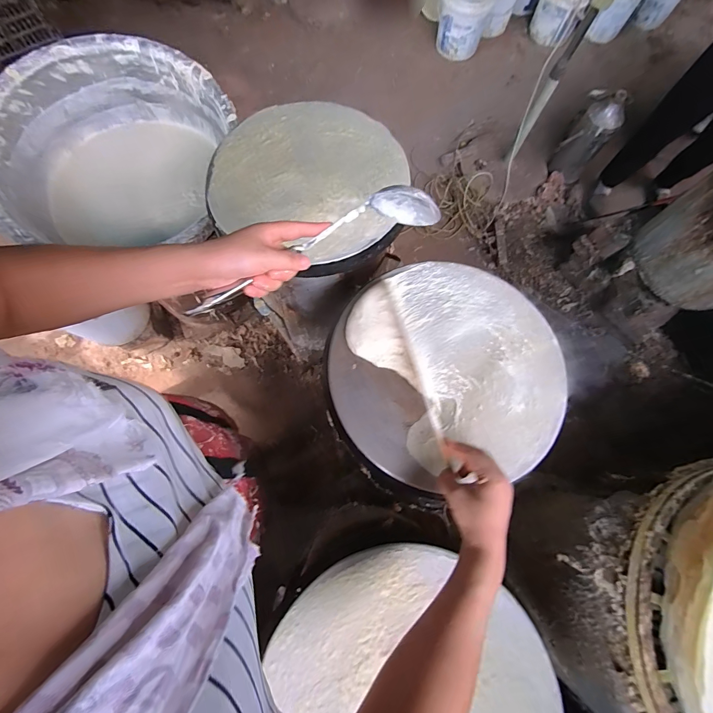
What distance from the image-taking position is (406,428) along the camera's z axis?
0.507 metres

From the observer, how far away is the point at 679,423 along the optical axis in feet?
3.657

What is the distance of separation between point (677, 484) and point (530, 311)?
0.299 m

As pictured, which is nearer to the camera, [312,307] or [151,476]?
[151,476]

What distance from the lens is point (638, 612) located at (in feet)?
1.245

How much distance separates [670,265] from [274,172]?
1176mm

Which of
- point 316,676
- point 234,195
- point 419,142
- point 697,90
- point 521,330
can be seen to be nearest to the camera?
point 316,676

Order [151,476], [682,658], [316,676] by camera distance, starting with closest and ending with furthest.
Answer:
[151,476], [682,658], [316,676]

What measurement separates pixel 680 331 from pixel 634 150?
0.791m

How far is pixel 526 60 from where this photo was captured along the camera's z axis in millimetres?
1867

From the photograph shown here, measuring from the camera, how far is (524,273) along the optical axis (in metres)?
1.484

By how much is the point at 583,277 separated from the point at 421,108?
1177mm

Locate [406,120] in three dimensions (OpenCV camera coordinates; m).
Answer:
(0.255, -1.208, 1.757)

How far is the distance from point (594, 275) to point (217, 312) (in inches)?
55.05

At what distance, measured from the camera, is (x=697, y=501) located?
417mm

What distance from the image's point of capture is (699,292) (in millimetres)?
1011

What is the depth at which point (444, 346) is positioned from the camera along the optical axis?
21.41 inches

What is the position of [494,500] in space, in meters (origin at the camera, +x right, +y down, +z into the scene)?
(0.153, 0.161, 0.382)

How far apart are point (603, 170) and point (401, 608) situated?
1899mm

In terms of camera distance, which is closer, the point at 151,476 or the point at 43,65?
the point at 151,476

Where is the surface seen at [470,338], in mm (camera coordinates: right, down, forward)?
(183, -29, 551)

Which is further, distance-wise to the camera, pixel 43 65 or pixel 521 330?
pixel 43 65

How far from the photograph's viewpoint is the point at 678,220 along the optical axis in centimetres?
99.8
